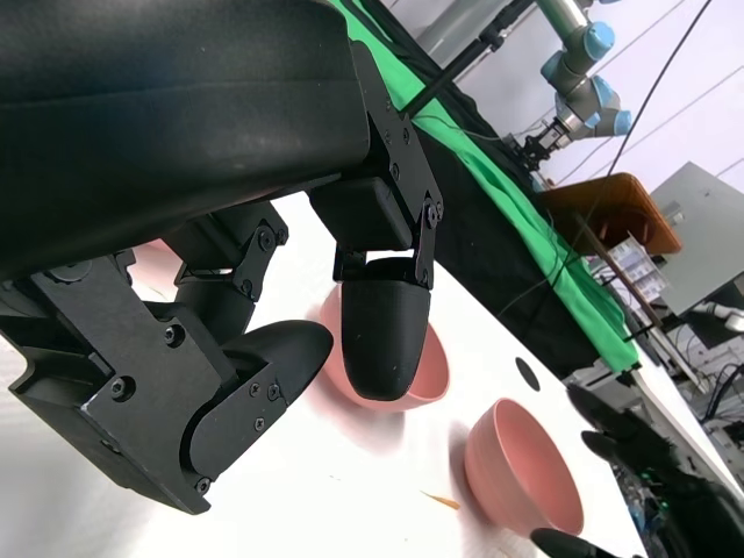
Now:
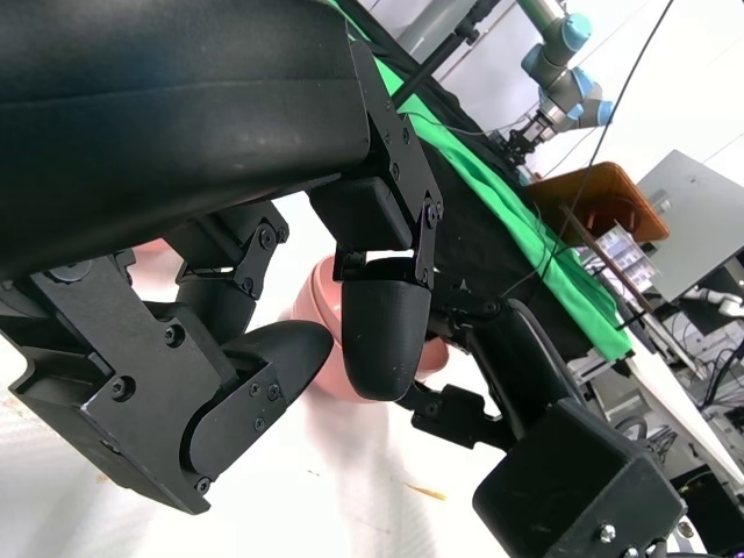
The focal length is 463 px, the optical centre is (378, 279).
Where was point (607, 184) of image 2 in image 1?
[622, 194]
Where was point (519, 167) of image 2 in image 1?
[532, 174]
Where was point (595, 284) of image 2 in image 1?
[604, 294]
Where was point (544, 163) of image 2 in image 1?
[558, 170]
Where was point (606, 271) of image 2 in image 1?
[615, 281]
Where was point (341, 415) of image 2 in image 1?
[360, 420]
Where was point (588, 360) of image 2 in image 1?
[594, 370]
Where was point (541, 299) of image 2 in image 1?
[550, 308]
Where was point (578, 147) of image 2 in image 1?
[593, 155]
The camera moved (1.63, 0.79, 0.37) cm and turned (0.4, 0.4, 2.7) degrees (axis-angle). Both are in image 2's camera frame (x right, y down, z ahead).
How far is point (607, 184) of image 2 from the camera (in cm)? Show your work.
In image 1: (622, 194)
Lens distortion: small
Without the rotation = (622, 194) rotated by (-0.4, -0.4, -2.7) degrees = (613, 186)
Shift in x = 613 − 607 = 6 px, too small to triangulate
Estimated depth ≈ 105.7 cm
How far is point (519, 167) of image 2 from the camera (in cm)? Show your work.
In image 1: (532, 174)
Lens distortion: small
Without the rotation = (532, 174) rotated by (-0.4, -0.4, -2.7) degrees = (523, 171)
Shift in x = 523 − 519 = 4 px, too small to triangulate
Estimated depth ≈ 144.3 cm
